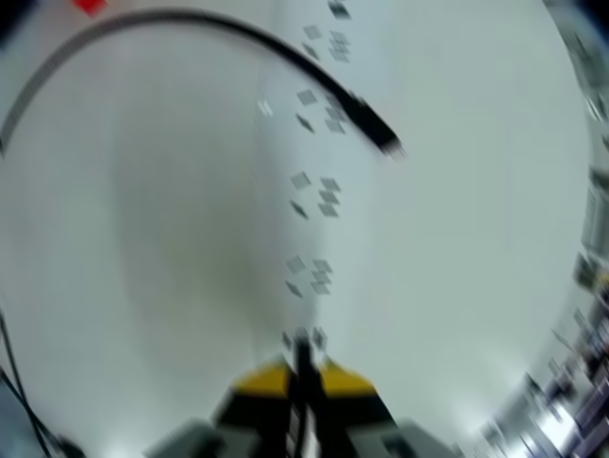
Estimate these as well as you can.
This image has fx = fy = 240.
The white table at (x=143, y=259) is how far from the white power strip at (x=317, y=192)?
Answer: Straight line: 9.6 centimeters.
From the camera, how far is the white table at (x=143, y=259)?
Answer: Roughly 10.2 centimeters from the viewpoint.
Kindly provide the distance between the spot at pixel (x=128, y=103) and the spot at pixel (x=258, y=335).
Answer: 14.8 centimeters
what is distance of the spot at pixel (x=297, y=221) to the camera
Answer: 11.2 centimeters from the camera.
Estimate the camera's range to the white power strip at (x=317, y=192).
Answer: I'd say 11.1 centimeters.
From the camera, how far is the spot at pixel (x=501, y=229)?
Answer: I'd say 14.0 centimeters.
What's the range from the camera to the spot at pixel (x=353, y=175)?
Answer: 11.2 centimeters or so.
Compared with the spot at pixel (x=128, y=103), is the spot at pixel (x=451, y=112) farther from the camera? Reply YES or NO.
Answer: YES
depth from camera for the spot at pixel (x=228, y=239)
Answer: I'd say 10.8 centimeters.
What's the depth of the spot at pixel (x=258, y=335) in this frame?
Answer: It's roughly 12.3 centimeters from the lens.
